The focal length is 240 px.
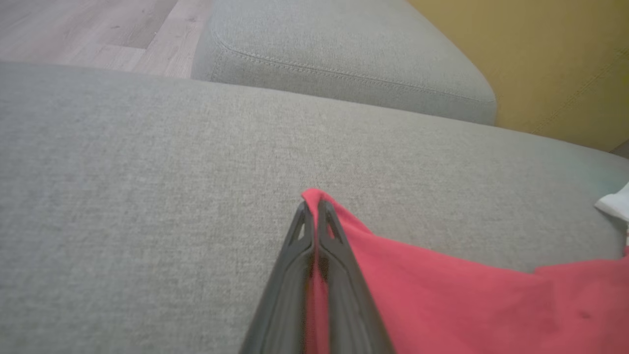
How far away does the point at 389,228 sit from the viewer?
130 mm

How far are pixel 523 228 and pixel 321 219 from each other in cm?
15.2

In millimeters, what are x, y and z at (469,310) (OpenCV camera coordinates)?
(66, 53, 100)

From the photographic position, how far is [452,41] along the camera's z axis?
2.013ft

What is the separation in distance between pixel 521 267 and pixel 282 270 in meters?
0.145

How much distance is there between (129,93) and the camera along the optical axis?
161mm

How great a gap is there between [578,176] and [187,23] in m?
1.341

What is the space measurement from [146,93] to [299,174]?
0.126m

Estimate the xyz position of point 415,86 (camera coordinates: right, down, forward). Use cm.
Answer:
(16.1, -16.1, 37.8)

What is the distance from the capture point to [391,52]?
38.2cm

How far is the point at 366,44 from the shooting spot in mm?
372

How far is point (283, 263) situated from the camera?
0.071 m

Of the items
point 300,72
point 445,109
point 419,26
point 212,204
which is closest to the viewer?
point 212,204

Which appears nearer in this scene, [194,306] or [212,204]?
[194,306]

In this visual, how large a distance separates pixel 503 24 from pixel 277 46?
1.677 feet

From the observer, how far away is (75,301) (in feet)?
0.263

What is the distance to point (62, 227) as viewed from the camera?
9.5 centimetres

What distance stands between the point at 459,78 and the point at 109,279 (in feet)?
1.703

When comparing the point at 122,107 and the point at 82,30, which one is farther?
the point at 82,30

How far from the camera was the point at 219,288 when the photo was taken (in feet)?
0.307

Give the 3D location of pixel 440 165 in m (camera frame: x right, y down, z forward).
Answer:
(0.096, -0.017, 0.181)

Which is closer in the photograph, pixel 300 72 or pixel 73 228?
pixel 73 228

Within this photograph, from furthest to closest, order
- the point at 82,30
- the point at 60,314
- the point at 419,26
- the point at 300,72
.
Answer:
1. the point at 82,30
2. the point at 419,26
3. the point at 300,72
4. the point at 60,314
